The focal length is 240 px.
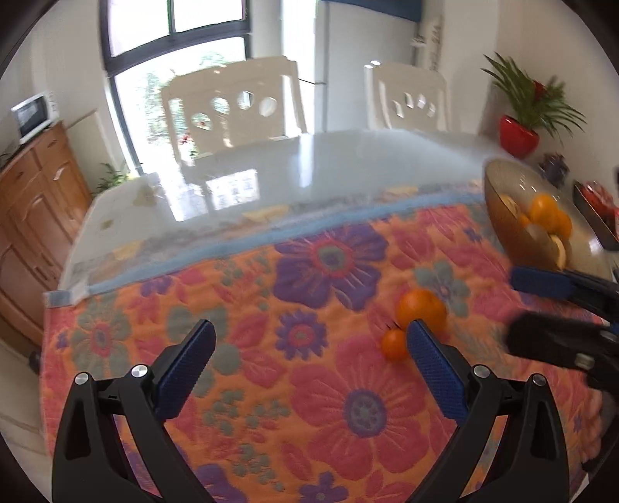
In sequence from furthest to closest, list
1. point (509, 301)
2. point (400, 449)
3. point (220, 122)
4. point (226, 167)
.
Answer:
point (220, 122) > point (226, 167) > point (509, 301) > point (400, 449)

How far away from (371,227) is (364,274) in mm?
60

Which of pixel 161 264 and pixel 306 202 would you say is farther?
pixel 306 202

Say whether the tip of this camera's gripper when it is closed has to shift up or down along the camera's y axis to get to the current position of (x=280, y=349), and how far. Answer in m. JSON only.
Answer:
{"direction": "down", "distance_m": 0.036}

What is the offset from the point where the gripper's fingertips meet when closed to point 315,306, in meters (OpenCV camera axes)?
(0.005, 0.007, 0.062)

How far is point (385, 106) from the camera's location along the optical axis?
55.3 centimetres

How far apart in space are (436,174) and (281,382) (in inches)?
15.48

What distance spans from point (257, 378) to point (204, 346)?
0.078 m

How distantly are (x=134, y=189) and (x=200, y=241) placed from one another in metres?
0.253

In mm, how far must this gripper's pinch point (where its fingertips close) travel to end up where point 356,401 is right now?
76

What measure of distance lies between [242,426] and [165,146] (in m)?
1.916

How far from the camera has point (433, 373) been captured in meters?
0.078

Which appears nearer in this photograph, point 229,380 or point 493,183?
point 229,380

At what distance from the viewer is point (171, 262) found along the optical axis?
222 millimetres

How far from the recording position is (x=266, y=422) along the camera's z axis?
0.435 ft

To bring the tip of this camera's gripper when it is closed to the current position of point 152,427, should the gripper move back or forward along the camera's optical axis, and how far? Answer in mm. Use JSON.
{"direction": "back", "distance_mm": 92}

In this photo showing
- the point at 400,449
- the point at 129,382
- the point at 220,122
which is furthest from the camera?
the point at 220,122

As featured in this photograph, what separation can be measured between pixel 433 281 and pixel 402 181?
19.1cm

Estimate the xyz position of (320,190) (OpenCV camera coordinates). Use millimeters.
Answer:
(14, -87, 314)

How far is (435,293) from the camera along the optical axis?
200 millimetres

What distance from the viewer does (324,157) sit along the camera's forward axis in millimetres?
382

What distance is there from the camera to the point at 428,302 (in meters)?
0.160

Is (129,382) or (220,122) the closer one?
(129,382)

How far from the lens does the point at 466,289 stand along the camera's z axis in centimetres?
20.0

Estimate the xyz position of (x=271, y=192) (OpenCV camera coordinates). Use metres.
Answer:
(-0.053, -0.085, 0.313)

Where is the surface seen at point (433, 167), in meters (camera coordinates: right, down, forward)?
(0.227, -0.161, 0.377)

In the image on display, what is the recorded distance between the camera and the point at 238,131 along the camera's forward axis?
1.761ft
